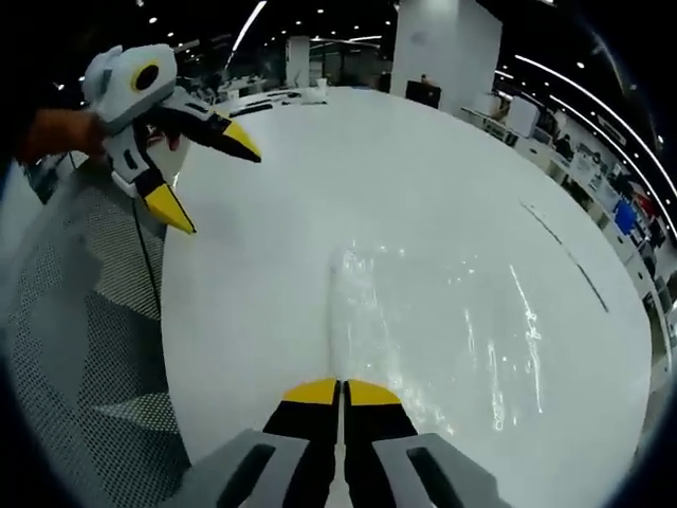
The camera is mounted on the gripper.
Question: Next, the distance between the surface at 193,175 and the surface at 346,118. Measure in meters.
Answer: 0.455

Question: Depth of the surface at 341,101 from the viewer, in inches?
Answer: 30.2

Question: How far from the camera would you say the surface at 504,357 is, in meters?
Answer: 0.147

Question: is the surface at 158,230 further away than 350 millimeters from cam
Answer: No

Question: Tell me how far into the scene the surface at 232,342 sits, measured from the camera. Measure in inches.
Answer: 5.8

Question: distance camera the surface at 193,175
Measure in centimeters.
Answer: 31.0

